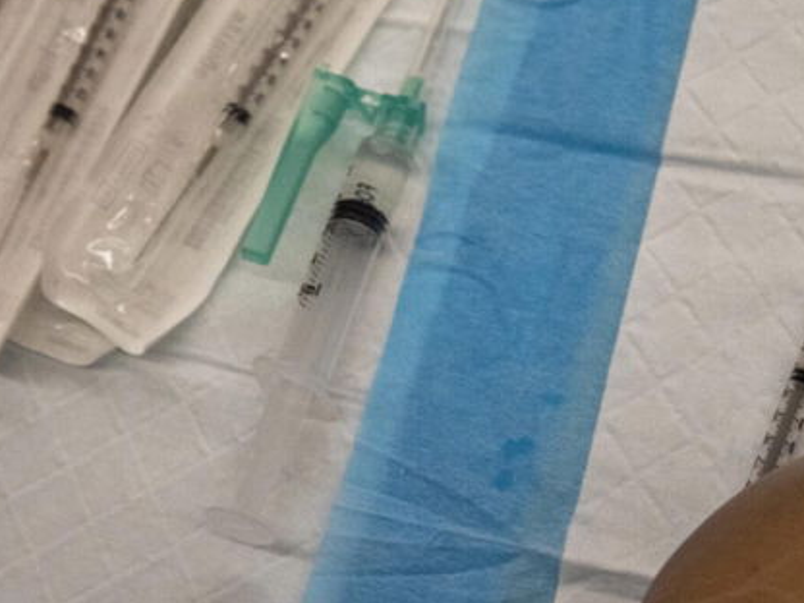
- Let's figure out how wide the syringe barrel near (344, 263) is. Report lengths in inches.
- Approximately 0.5 inches
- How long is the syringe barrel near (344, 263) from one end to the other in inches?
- Approximately 2.3 inches
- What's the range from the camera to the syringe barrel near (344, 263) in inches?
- Approximately 19.4 inches
